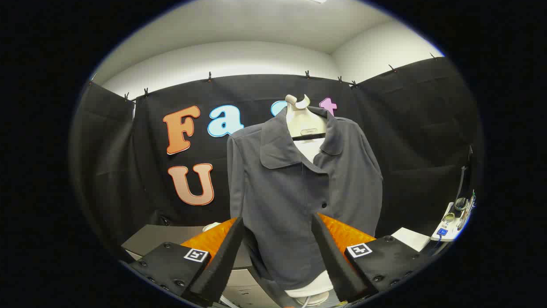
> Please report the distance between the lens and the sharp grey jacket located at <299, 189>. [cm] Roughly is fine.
~32 cm
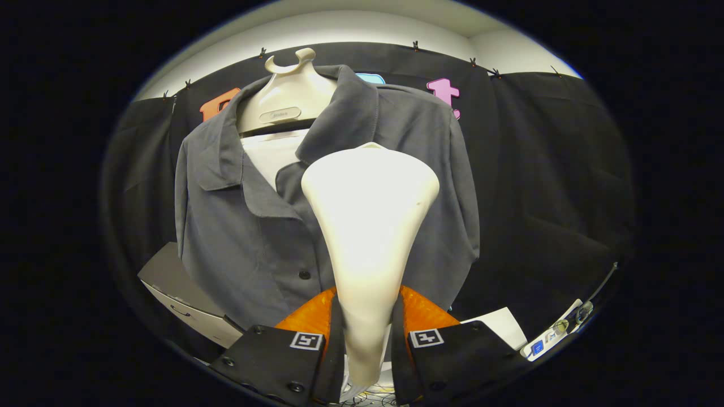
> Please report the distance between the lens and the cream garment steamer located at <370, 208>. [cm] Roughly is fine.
~10 cm
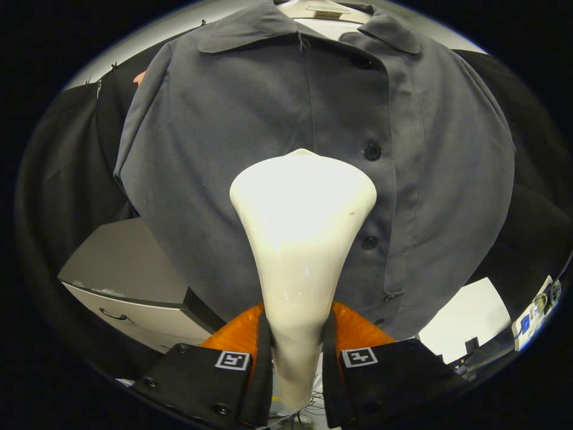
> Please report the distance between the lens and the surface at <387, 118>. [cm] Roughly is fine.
~13 cm
